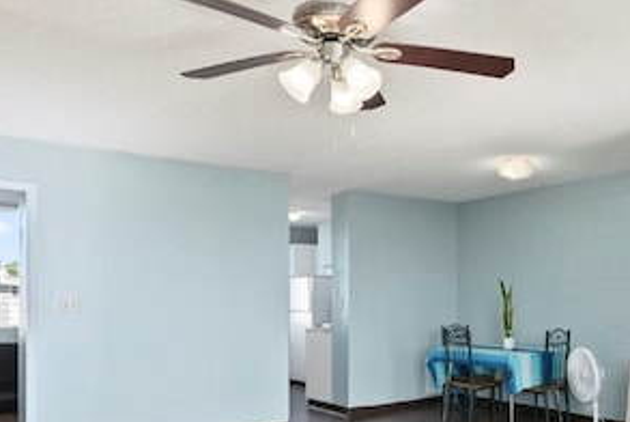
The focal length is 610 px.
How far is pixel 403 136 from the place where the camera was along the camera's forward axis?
461cm

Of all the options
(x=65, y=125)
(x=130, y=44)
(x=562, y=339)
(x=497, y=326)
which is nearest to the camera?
(x=130, y=44)

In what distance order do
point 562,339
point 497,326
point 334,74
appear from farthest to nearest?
point 497,326 > point 562,339 > point 334,74

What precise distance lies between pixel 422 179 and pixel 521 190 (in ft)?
4.26

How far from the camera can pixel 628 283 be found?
531cm

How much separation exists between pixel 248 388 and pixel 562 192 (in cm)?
374

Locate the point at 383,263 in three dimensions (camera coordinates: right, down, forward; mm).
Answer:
(807, 607, 6902)

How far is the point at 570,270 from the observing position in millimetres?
5945

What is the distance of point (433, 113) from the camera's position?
4.02 meters

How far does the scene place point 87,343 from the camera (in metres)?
5.20

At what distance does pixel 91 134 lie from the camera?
4995mm

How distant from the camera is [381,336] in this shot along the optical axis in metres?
6.75

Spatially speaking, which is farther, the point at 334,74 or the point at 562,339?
the point at 562,339

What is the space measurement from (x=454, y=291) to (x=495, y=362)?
1.89 m

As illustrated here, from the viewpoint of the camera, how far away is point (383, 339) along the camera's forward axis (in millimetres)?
6762

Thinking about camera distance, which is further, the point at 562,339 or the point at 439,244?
the point at 439,244

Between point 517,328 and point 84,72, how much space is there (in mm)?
4840

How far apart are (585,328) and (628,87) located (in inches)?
124

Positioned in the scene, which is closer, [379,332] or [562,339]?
[562,339]

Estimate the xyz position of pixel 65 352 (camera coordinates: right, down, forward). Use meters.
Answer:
(-1.83, 1.12, 5.12)

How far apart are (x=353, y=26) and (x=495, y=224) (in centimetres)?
515

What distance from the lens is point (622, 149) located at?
184 inches

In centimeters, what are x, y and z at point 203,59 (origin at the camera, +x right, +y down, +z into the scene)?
(-50, -73, 341)
